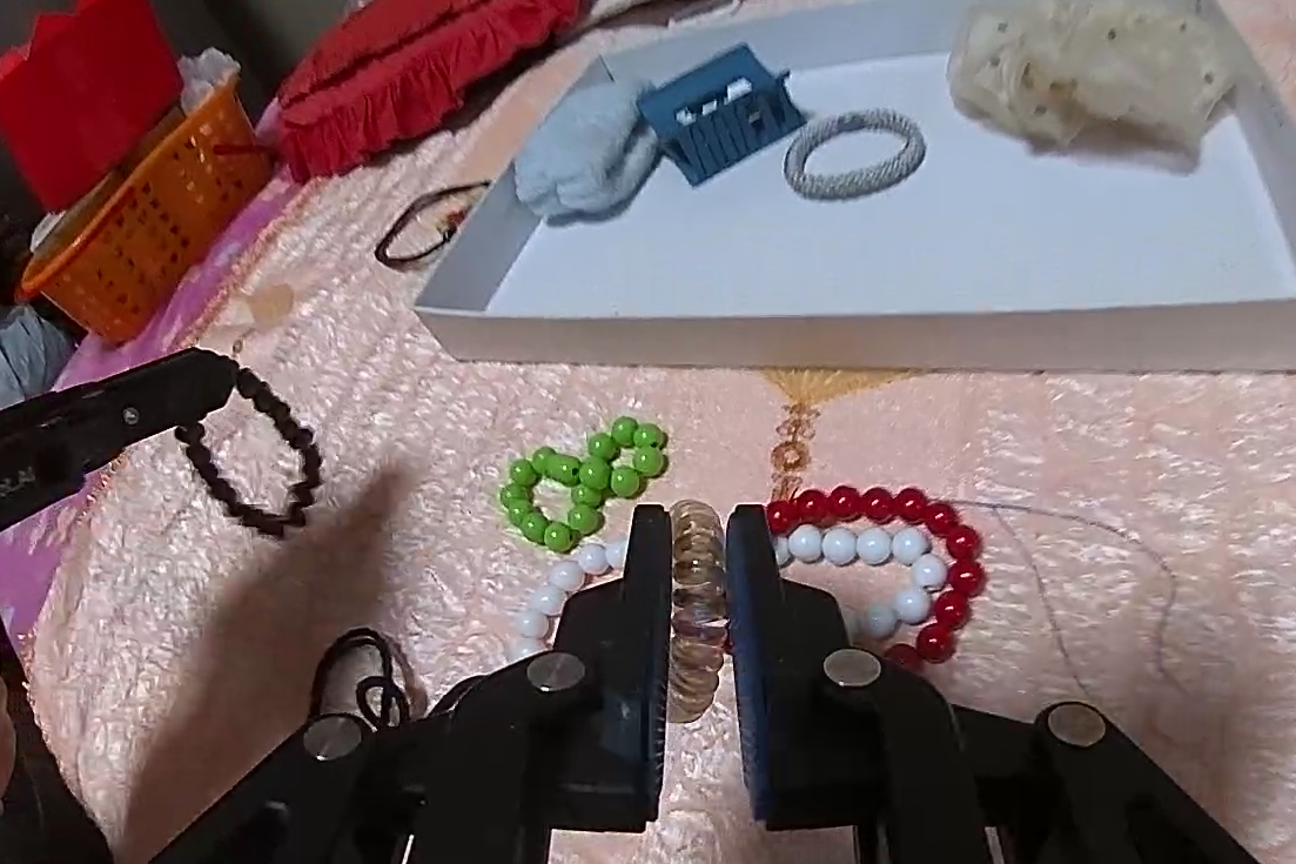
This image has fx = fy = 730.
Which edge of the image, right or left, should be trimmed inward to remove the cream scrunchie at (x=1087, y=75) while keeping the blue clip at (x=723, y=128)?
right
To stop the light blue scrunchie at (x=582, y=169) from being pushed sideways into the cream scrunchie at (x=1087, y=75), which side of the light blue scrunchie at (x=582, y=169) should a stopper go on, right or left, as the camera sees it?
right
Suppose a toy car drives from the white tray at (x=911, y=322) straight to the photo's left side. Does it have to cross the middle of the photo?
yes
